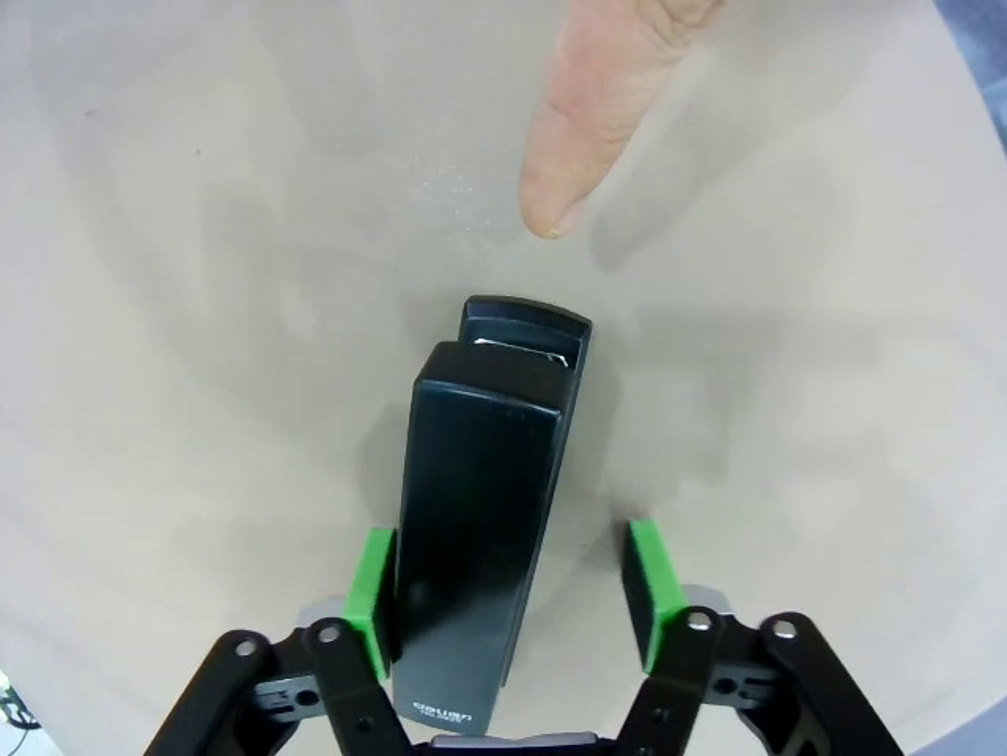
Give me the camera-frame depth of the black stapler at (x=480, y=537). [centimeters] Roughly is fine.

Its depth is about 10 cm.

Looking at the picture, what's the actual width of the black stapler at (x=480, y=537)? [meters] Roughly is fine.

My estimate is 0.03 m.

